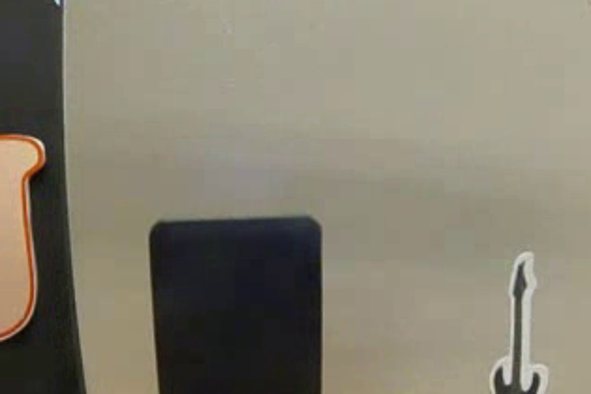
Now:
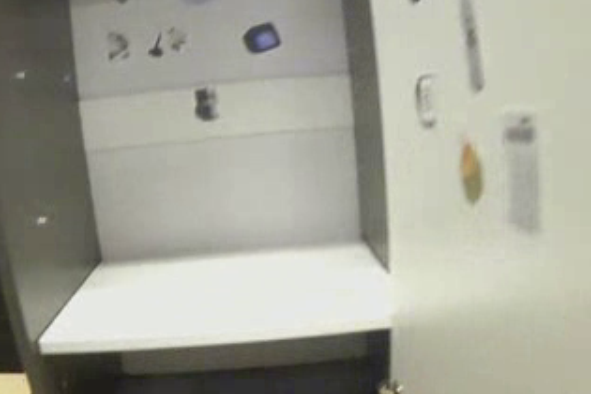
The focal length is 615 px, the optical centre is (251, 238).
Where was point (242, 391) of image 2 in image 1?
out of view
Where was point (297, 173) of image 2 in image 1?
hidden
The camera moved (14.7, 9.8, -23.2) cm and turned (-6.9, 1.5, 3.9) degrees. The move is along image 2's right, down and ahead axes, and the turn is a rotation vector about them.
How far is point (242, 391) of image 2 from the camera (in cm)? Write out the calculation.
Match in image 1: out of view, so can't triangulate
Estimated depth ≈ 70.7 cm
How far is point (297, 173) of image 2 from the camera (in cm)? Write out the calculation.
Match in image 1: hidden, so can't triangulate
Estimated depth ≈ 71.7 cm
